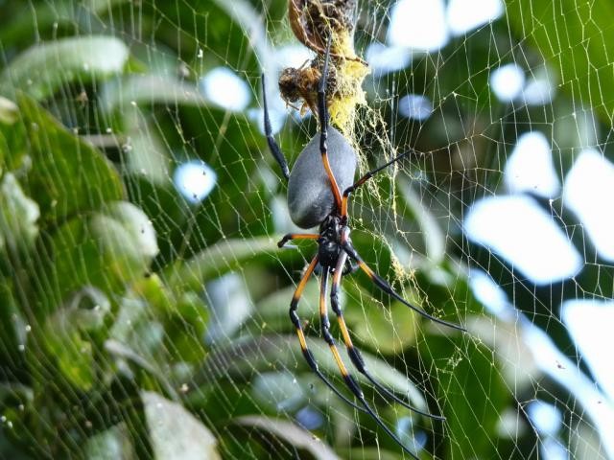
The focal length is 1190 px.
quick check: point <248, 163> or point <611, 35> closer to cam?
Point <611, 35>.
Report the depth value at point <340, 12>. Measure in centimetres.
30.4 cm.
please estimate depth for the spider seen at <334, 243>
Measure in centimetres.
30.8 cm.
